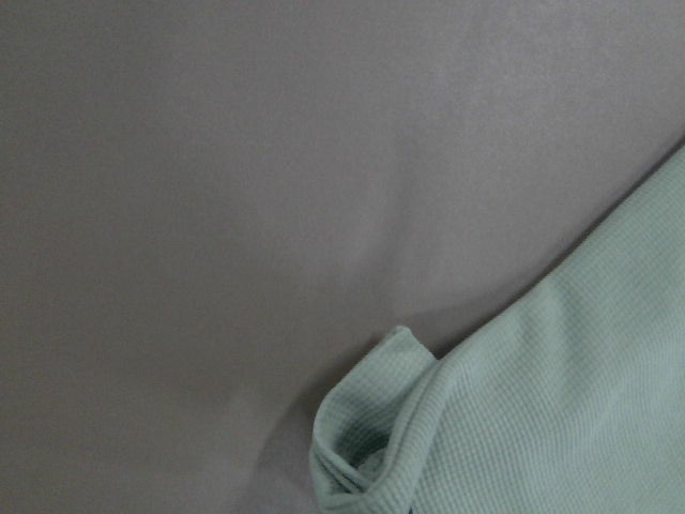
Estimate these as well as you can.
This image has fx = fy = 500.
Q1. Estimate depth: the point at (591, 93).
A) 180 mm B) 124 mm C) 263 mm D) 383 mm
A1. A) 180 mm

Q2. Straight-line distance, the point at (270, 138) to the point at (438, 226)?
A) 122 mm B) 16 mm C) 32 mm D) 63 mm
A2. D) 63 mm

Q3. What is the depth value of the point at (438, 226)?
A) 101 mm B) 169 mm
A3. B) 169 mm

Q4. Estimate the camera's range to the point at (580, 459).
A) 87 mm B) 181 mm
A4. B) 181 mm

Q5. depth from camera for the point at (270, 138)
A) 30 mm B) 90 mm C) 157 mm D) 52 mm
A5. C) 157 mm

